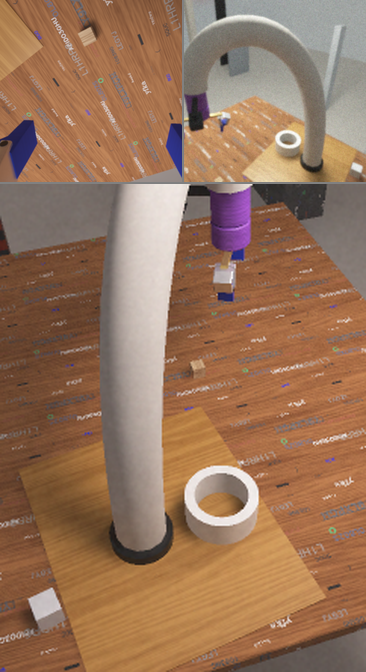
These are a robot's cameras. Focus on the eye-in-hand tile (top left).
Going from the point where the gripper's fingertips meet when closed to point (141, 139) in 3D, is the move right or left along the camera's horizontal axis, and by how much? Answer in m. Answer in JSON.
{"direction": "right", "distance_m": 0.108}

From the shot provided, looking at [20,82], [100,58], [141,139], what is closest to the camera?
[100,58]

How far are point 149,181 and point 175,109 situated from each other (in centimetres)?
168.3

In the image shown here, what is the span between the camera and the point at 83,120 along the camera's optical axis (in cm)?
35.4

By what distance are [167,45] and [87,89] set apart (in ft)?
0.543

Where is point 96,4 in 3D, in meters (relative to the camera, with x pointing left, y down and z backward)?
(-0.009, -0.138, -0.255)

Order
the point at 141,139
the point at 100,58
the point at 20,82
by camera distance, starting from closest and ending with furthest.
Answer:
the point at 100,58, the point at 20,82, the point at 141,139

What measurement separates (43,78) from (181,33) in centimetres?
26.1

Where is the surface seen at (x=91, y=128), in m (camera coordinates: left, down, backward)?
(-0.001, 0.084, -0.362)

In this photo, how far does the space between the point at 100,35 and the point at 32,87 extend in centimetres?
16.8

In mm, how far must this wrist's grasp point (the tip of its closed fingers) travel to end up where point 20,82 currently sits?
253

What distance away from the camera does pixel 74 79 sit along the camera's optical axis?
0.314 meters

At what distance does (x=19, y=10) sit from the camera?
270mm

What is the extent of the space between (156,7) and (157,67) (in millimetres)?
98

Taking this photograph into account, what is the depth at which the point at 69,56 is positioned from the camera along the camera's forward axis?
296mm

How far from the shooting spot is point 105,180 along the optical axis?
433 millimetres

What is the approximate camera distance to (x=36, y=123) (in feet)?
1.206

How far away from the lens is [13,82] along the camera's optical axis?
1.077 feet

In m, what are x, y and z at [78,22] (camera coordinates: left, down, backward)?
(0.021, -0.114, -0.269)

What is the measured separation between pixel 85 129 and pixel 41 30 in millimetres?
219

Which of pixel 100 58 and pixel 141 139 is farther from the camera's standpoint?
pixel 141 139

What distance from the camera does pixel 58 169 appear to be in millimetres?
428

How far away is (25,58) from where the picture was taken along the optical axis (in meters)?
0.302

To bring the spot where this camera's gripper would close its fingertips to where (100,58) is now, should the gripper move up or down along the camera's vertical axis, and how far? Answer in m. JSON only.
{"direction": "up", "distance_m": 0.094}
